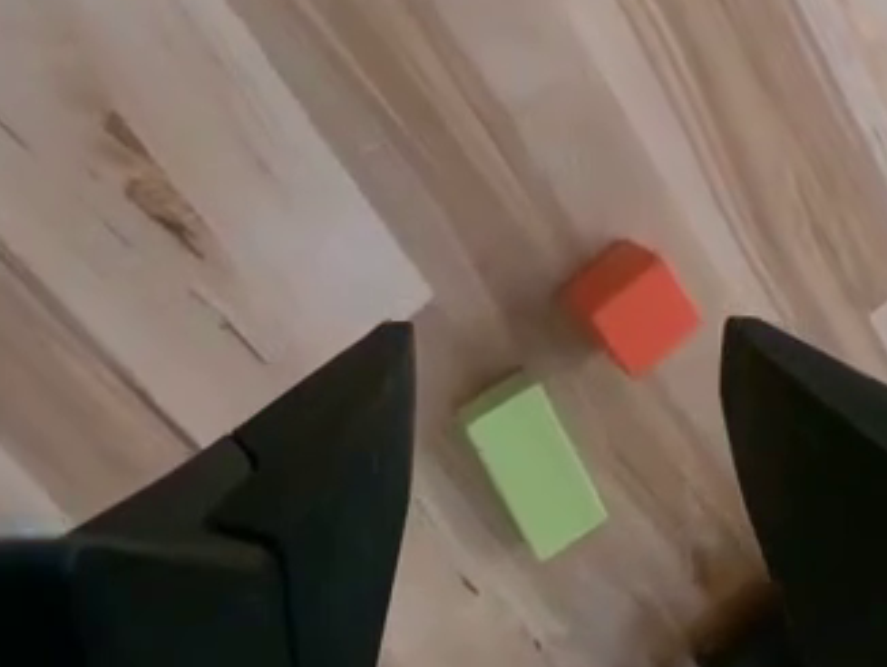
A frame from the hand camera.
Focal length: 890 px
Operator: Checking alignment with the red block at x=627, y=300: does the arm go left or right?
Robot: Right.
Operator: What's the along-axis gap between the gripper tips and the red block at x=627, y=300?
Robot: Close to 15.6 centimeters.
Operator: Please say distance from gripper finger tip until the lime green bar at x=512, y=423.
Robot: About 19.2 centimeters straight-line.
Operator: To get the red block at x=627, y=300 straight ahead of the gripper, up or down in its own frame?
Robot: It's down.
